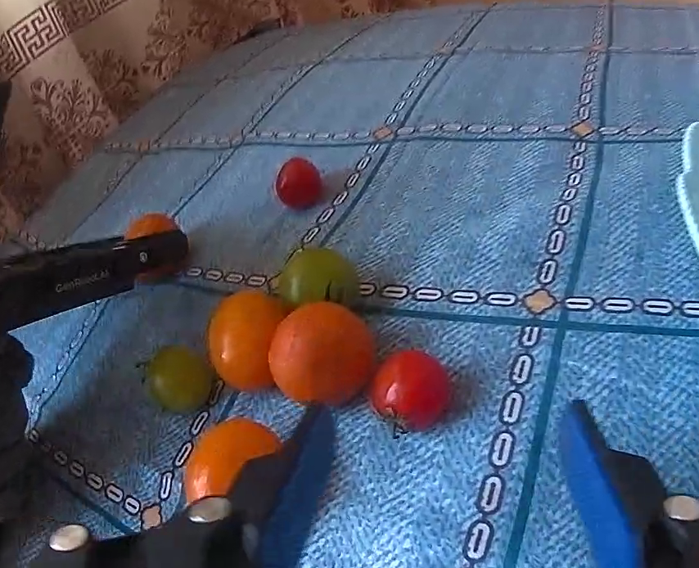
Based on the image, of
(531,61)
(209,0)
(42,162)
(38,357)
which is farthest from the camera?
(209,0)

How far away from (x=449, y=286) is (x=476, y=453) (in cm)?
7.9

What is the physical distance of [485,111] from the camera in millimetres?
297

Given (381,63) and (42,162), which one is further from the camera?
(42,162)

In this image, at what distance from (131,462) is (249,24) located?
0.671 meters

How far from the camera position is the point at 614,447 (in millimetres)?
140

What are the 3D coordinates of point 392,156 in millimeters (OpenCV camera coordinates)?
(25, -77, 297)

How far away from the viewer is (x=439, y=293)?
0.698 feet

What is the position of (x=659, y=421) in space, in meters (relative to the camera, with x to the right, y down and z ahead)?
(0.100, 0.046, 0.137)

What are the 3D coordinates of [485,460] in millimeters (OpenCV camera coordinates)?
(44, 59, 155)

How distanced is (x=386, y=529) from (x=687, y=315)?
0.441 ft

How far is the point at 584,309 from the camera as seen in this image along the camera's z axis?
179 mm

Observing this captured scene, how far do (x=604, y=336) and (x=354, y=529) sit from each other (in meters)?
0.114

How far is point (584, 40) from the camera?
13.39 inches

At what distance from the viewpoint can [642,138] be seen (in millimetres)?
233

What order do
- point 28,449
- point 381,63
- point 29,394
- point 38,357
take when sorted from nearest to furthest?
point 28,449, point 29,394, point 38,357, point 381,63

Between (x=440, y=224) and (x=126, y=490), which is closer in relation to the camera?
(x=126, y=490)

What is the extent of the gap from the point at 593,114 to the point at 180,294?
0.855 ft

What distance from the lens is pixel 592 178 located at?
226 mm

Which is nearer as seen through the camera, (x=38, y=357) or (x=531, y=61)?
(x=38, y=357)

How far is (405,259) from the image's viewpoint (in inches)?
9.23

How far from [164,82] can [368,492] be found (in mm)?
600

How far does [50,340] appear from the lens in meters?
0.291
